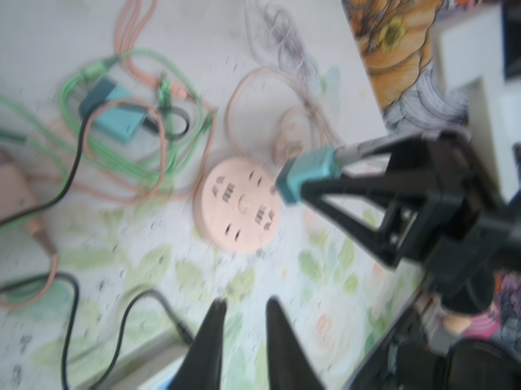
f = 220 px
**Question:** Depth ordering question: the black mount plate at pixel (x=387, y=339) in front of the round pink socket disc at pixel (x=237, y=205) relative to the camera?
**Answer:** No.

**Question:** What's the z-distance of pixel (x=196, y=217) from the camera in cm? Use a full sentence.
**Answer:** From the viewpoint of this photo, pixel (x=196, y=217) is 24.1 centimeters away.

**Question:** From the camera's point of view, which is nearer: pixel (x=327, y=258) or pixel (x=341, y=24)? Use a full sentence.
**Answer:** Of the two, pixel (x=327, y=258) and pixel (x=341, y=24), the one nearest the camera is pixel (x=327, y=258).

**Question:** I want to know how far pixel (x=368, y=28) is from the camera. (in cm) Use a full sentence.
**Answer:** Pixel (x=368, y=28) has a depth from the camera of 54.9 centimeters.

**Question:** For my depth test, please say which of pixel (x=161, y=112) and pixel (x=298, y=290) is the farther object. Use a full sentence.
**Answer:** Given pixel (x=161, y=112) and pixel (x=298, y=290), the farther one from the lens is pixel (x=298, y=290).

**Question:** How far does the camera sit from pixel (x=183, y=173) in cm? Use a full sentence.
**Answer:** The range from the camera to pixel (x=183, y=173) is 24.5 centimeters.

